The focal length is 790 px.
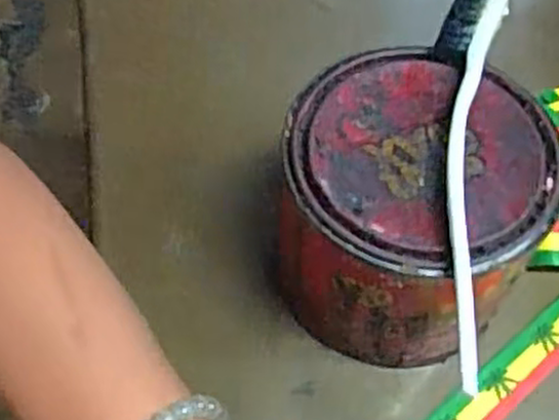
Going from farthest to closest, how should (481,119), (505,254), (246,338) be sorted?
(246,338), (481,119), (505,254)

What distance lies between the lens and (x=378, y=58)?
0.320 metres

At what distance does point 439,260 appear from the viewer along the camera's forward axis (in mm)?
271

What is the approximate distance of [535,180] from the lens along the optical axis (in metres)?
0.290

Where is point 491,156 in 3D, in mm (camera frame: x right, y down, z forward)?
(79, -20, 297)

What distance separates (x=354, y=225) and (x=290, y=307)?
90 millimetres

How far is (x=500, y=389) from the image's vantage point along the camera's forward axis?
0.334 meters

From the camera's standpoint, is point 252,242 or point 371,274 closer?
point 371,274

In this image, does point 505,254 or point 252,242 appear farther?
point 252,242

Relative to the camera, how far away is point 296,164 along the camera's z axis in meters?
0.293

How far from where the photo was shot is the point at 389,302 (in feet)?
0.961

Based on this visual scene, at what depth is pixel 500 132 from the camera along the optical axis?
0.302 meters

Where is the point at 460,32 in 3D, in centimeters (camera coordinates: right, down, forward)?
(7.0, -6.9, 31.2)

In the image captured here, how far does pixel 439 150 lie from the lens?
298 mm

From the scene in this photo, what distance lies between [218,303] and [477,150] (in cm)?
13.7

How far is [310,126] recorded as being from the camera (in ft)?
0.988

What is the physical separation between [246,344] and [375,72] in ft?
0.427

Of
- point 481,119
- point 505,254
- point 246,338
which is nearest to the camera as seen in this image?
point 505,254

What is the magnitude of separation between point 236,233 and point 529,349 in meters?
0.142

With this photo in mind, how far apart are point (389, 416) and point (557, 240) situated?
0.369ft

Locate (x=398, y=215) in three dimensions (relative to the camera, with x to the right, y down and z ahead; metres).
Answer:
(0.042, 0.002, 0.281)

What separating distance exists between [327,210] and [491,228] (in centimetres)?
5.8

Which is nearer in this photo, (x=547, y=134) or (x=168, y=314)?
(x=547, y=134)
